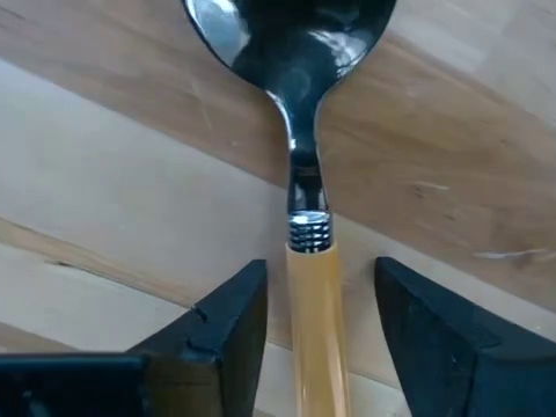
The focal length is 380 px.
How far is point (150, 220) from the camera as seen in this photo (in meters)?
0.10

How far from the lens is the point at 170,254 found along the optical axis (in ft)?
0.36

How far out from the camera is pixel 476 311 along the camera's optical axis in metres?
0.07

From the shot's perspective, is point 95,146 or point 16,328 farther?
point 16,328

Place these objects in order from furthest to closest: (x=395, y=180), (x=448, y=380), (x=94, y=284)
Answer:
(x=94, y=284), (x=395, y=180), (x=448, y=380)

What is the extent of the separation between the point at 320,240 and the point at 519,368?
0.05m

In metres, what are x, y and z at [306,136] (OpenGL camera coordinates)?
(0.006, 0.016, -0.084)

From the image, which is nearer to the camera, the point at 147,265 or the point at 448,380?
the point at 448,380

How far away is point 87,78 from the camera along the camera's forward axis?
0.09 meters

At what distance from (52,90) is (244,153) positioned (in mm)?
46

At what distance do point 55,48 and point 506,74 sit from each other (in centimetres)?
10.0

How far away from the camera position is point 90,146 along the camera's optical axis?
9.5 centimetres

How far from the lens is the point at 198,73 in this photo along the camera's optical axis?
0.09 meters

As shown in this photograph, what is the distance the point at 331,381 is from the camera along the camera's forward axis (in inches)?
4.53

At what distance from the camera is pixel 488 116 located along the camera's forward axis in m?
0.09

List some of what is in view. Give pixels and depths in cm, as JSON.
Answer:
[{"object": "spoon", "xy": [302, 174], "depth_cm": 8.8}]

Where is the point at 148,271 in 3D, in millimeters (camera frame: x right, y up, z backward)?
(-38, -19, -113)

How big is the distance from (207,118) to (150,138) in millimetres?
16
